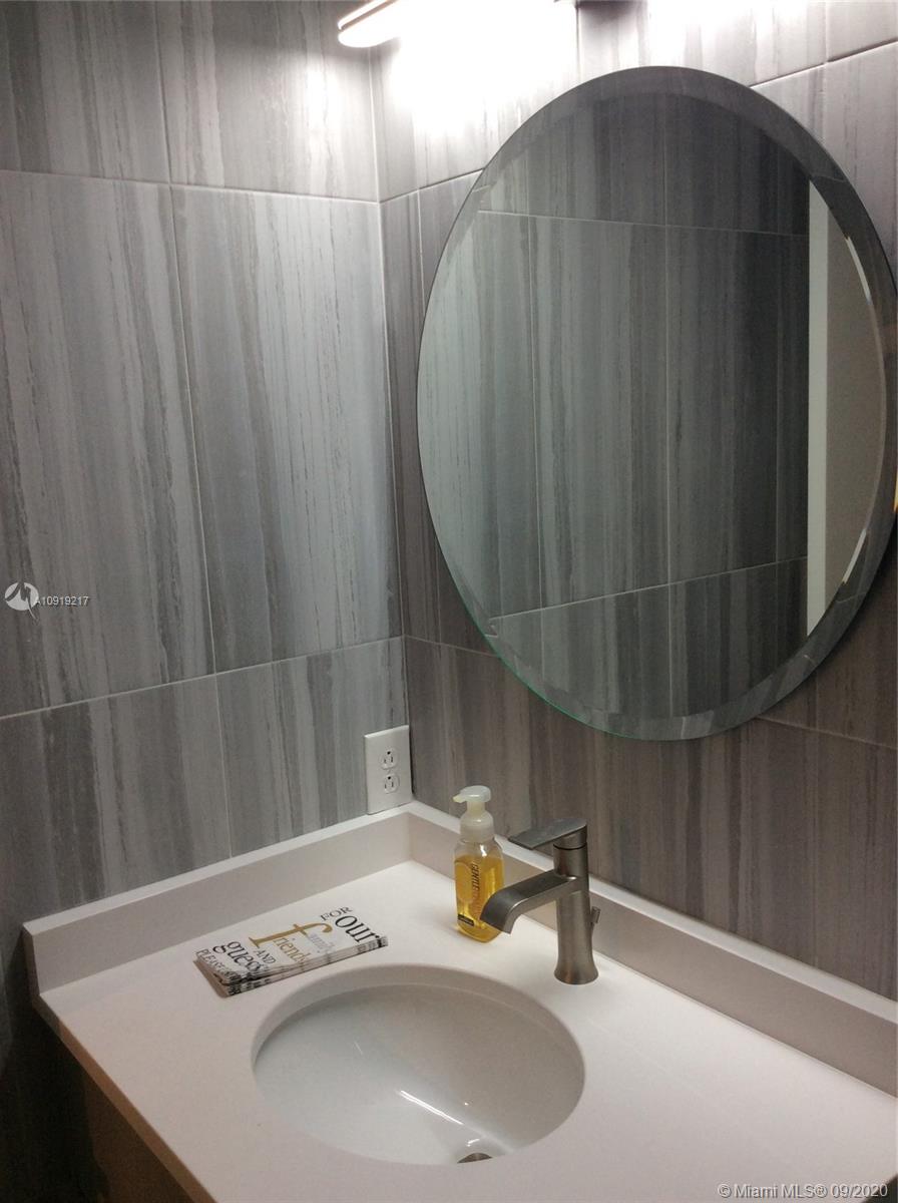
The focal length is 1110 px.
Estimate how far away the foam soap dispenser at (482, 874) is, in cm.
139.1
